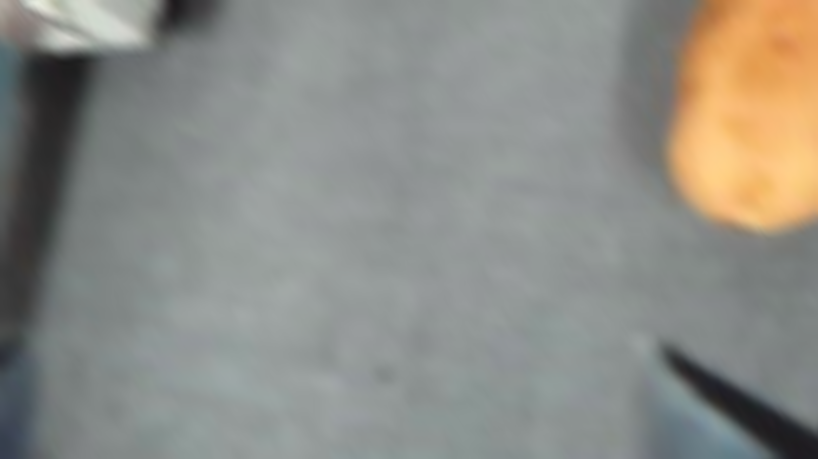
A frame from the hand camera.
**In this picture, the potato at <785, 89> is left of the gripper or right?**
right

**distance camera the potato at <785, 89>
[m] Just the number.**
0.333

